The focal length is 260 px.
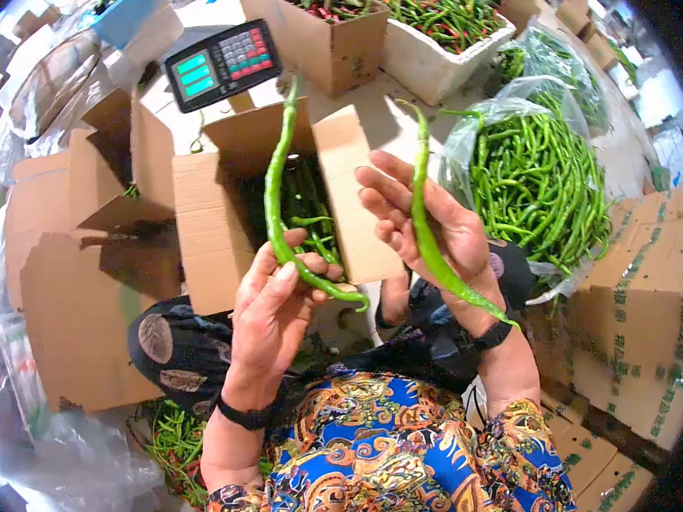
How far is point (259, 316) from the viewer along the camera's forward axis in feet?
0.696

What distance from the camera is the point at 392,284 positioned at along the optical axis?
0.628 meters

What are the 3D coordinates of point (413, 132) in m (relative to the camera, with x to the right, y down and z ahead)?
(0.232, -0.384, 0.733)

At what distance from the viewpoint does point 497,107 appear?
1.488ft

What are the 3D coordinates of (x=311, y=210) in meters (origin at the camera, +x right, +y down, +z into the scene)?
(-0.064, -0.098, 0.555)

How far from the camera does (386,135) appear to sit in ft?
2.388

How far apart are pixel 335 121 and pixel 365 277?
0.870 feet

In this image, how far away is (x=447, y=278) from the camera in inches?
8.80

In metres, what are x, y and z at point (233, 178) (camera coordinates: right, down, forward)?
(-0.188, -0.138, 0.419)

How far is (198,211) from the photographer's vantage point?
381 millimetres

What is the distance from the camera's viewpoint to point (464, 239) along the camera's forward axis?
0.698ft

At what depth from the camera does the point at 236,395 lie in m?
0.219

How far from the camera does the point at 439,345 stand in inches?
15.73
